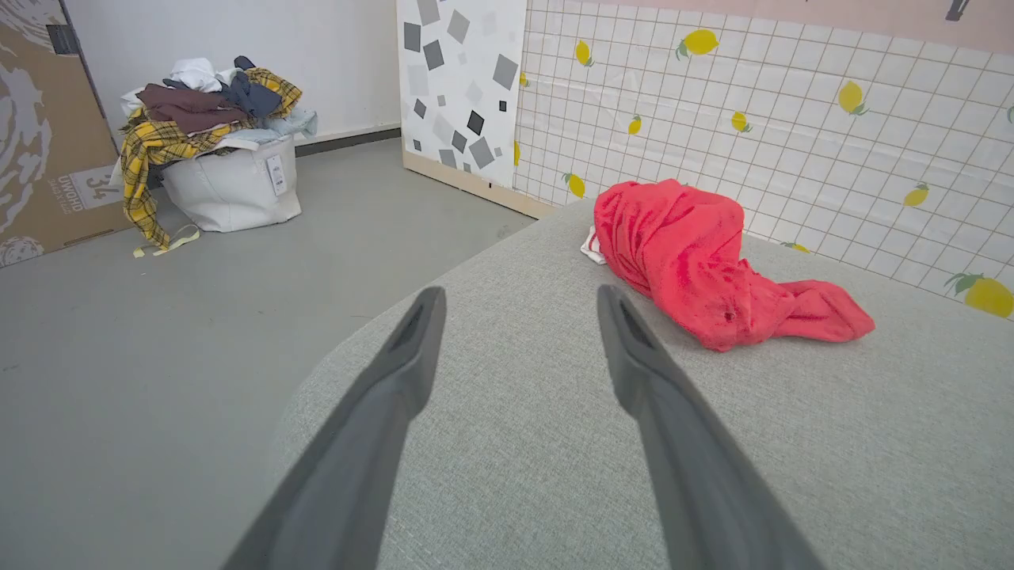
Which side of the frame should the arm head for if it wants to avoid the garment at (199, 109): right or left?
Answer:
Right.
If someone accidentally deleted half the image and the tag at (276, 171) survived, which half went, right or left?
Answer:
Right.
